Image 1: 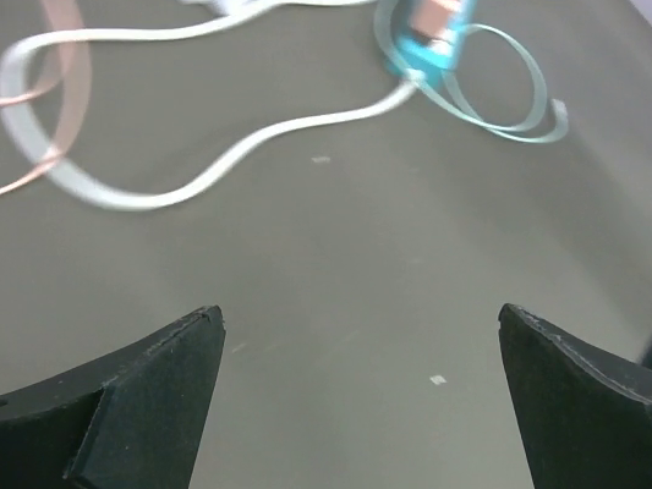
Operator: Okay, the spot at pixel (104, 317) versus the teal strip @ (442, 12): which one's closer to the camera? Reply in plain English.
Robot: Closer: the spot at pixel (104, 317)
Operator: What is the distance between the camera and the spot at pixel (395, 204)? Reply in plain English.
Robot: 37.7 cm from the camera.
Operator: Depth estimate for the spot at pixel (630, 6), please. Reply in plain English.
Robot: I'd estimate 58.5 cm.
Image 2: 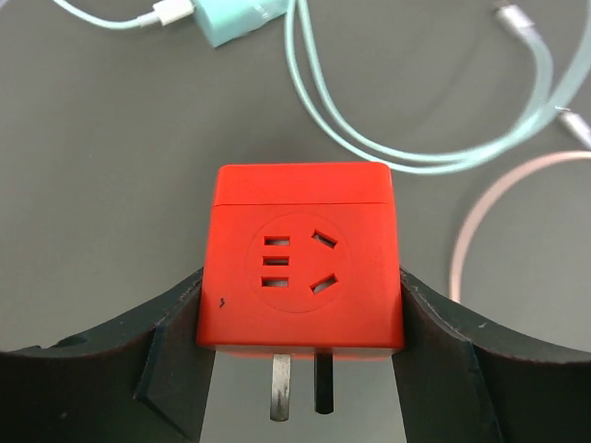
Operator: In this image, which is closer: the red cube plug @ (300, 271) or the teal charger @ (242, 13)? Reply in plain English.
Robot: Closer: the red cube plug
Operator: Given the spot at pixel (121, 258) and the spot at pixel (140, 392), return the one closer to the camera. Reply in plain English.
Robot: The nearer one is the spot at pixel (140, 392).
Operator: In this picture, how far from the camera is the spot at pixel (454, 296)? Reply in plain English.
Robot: Somewhere near 19.7 cm.
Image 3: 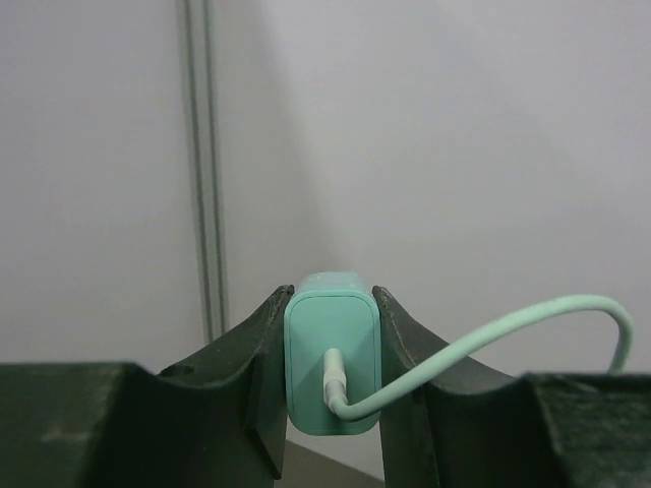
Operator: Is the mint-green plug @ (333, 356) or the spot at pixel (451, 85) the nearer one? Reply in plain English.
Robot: The mint-green plug @ (333, 356).
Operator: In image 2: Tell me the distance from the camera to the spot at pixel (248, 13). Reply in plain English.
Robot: It's roughly 17.5 cm from the lens.
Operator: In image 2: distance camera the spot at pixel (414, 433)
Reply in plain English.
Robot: Somewhere near 10.5 cm.
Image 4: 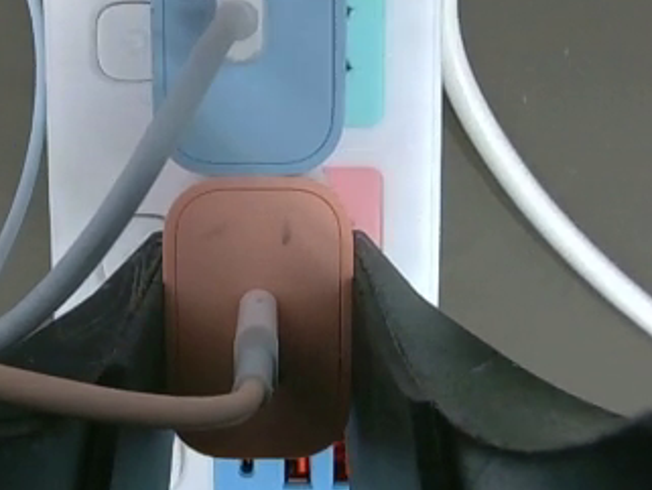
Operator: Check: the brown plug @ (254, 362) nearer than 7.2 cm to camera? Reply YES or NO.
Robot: NO
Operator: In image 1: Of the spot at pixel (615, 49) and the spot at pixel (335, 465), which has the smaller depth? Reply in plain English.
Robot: The nearer one is the spot at pixel (335, 465).
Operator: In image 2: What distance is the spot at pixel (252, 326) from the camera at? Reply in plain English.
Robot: About 10.3 cm from the camera.
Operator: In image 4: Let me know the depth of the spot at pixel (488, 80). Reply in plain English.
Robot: Depth: 18.1 cm.
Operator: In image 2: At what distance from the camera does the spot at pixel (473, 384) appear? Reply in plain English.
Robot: About 6.8 cm.
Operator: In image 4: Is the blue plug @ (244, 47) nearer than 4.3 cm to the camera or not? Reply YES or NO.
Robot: NO
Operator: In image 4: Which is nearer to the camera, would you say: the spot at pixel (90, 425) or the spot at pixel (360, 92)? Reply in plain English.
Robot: The spot at pixel (90, 425), it seems.
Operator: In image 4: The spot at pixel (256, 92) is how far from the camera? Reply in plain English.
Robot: Depth: 10.9 cm.
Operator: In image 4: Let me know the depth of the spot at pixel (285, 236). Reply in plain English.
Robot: I'd say 11.5 cm.
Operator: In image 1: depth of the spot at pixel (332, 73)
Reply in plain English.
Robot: It's 40.2 cm away.
